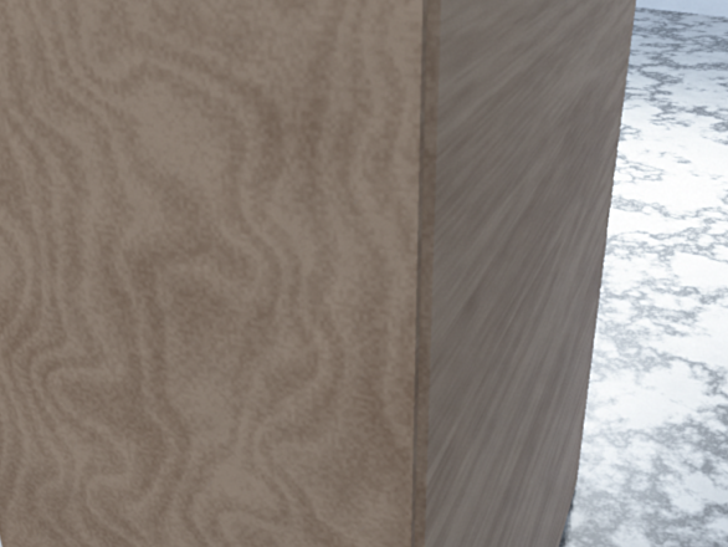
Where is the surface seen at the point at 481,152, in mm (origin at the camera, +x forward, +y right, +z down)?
(264, 37, -38)

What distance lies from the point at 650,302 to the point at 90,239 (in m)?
1.01

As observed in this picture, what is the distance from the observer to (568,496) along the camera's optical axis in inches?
30.28

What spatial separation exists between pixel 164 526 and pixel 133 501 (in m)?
0.01

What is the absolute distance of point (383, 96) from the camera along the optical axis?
215mm

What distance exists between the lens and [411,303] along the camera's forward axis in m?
0.24

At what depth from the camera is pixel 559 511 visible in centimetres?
71.2

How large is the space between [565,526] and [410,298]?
61.3 cm

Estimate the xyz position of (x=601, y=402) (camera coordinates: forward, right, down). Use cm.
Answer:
(95.4, 26.9, 14.5)

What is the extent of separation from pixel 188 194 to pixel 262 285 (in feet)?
0.12

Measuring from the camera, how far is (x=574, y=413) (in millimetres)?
697

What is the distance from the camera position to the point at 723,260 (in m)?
1.28

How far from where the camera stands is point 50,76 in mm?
255

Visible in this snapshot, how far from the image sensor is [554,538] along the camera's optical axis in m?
0.71

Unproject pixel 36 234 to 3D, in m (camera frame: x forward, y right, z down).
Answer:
(0.285, -0.110, -0.013)

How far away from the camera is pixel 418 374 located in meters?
0.25
